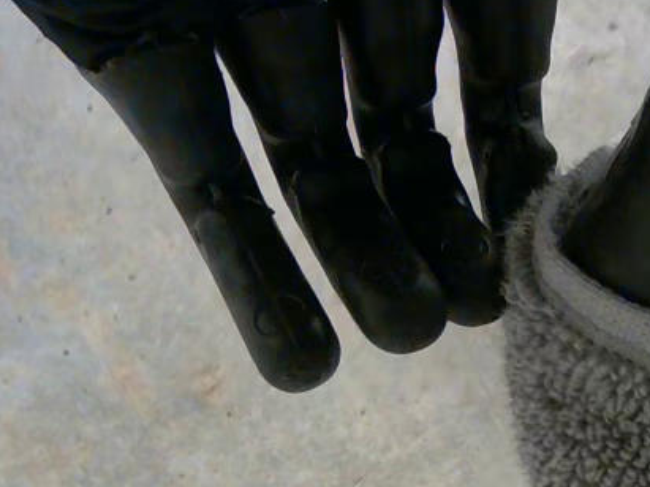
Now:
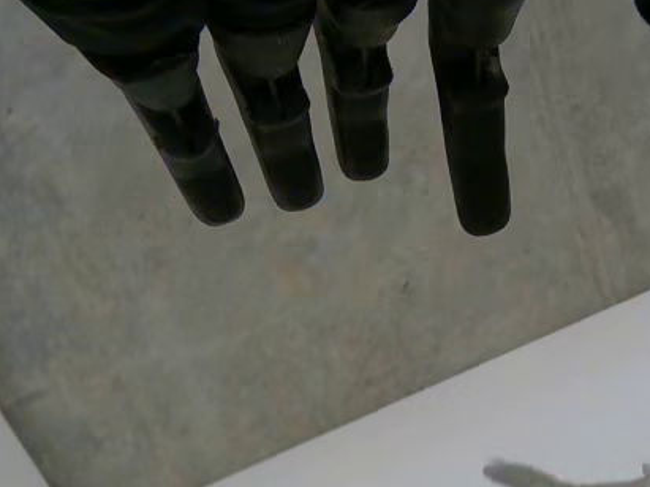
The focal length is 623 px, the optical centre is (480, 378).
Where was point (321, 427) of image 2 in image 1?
out of view
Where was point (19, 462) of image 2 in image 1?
out of view
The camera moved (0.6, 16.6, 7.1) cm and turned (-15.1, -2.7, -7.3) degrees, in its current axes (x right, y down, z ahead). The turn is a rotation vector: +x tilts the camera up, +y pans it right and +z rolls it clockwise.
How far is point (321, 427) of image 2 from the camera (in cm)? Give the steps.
Match in image 1: out of view, so can't triangulate
Depth: about 58.1 cm
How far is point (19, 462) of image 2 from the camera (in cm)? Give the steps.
Match in image 1: out of view, so can't triangulate
Depth: about 49.4 cm
